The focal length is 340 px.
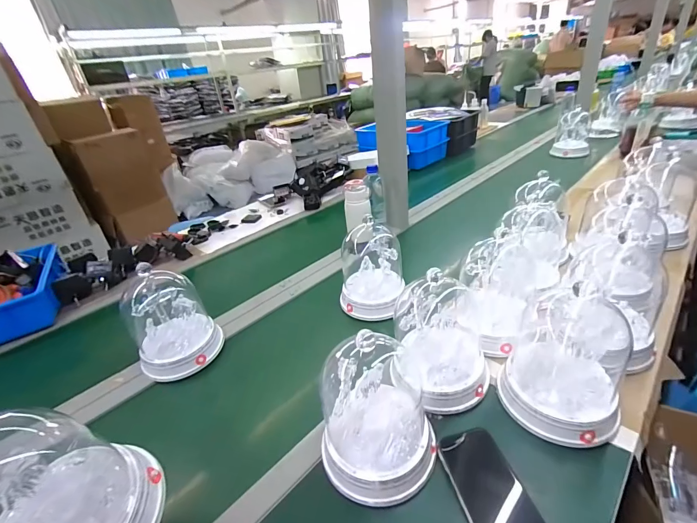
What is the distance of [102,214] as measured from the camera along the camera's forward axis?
7.387ft

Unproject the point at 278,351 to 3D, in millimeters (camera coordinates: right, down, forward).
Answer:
(-164, 209, 787)

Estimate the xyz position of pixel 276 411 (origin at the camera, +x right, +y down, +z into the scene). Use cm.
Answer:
(-16.3, 34.0, 76.3)

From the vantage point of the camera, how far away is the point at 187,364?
25.10 inches

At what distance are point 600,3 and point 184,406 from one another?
263.7 centimetres

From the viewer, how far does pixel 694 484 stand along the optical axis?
63.9 cm

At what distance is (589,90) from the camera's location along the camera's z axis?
1.997m

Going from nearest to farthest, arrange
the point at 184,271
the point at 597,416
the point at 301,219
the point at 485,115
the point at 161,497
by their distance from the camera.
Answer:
the point at 161,497 → the point at 597,416 → the point at 184,271 → the point at 301,219 → the point at 485,115

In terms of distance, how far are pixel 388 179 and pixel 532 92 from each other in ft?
6.888

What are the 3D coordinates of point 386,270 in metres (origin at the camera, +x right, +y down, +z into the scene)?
(0.079, 0.019, 0.694)

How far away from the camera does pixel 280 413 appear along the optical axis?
0.768 meters

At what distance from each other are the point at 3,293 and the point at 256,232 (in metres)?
0.743

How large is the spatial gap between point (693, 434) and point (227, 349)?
95.1 centimetres

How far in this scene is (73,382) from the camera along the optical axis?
3.610 ft

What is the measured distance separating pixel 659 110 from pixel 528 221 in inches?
64.95

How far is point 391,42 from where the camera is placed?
0.781 m

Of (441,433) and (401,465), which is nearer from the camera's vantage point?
(401,465)

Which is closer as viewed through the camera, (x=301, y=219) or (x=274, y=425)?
(x=274, y=425)

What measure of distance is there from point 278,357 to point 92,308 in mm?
608

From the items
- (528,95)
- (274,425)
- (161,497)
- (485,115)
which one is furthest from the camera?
(528,95)

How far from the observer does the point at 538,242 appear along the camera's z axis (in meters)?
0.689

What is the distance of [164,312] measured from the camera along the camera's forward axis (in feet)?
2.147

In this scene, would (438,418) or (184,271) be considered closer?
(438,418)
